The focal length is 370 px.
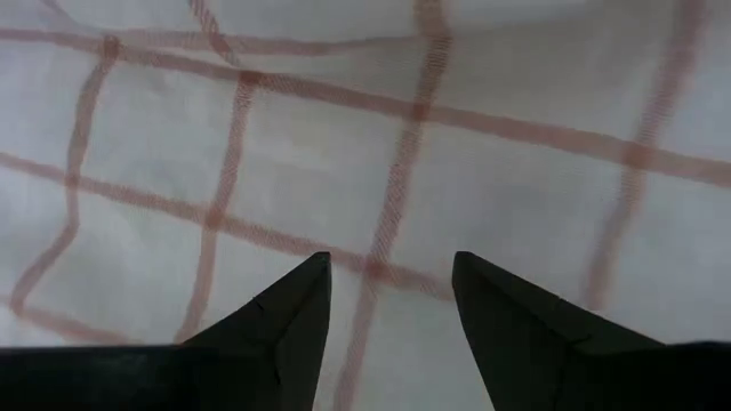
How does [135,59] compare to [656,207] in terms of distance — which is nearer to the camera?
[656,207]

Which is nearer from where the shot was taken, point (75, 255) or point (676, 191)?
point (676, 191)

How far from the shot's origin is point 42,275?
0.169m

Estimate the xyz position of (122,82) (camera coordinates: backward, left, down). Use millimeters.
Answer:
(-154, 101, -52)

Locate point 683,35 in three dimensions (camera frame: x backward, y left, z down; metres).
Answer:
(-0.104, -0.090, -0.048)

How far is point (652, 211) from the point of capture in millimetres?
105

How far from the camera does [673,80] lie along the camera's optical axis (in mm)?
104

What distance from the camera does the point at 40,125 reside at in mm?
163

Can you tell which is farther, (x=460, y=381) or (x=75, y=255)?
(x=75, y=255)

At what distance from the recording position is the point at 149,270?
15.6 cm

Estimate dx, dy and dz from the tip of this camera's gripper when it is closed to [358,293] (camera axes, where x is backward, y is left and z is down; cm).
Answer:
(-1.9, 1.3, 1.1)

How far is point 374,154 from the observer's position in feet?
0.418

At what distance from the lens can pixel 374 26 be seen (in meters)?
0.129

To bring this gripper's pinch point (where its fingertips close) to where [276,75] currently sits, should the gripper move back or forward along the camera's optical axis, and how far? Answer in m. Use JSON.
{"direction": "forward", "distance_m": 0.028}

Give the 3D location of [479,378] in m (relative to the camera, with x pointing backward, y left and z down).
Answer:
(-0.117, -0.036, 0.054)

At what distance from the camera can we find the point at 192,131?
0.146 metres

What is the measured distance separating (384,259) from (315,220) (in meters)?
0.028

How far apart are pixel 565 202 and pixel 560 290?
1.05 inches

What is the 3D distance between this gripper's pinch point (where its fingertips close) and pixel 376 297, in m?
0.022

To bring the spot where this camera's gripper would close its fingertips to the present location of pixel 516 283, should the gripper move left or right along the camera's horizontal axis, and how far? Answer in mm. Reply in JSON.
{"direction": "right", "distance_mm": 23}

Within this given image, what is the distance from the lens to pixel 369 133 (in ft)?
0.422

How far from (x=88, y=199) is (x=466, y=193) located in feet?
0.513

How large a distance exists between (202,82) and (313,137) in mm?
52

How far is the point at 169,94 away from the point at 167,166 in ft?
0.095

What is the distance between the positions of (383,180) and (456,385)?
7.0 cm
